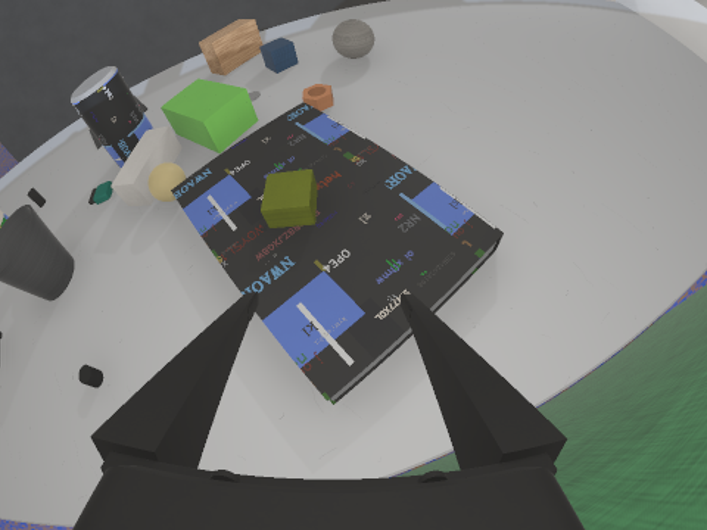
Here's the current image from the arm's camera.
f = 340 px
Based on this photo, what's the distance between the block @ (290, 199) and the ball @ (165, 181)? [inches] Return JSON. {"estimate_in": 5.7}
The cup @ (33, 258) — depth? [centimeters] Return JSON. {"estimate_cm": 22.1}
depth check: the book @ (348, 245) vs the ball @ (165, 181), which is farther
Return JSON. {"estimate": "ball"}
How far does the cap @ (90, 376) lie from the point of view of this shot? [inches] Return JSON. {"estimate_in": 8.2}
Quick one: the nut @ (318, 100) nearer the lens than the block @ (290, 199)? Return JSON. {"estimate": false}
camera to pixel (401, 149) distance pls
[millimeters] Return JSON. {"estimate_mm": 307}
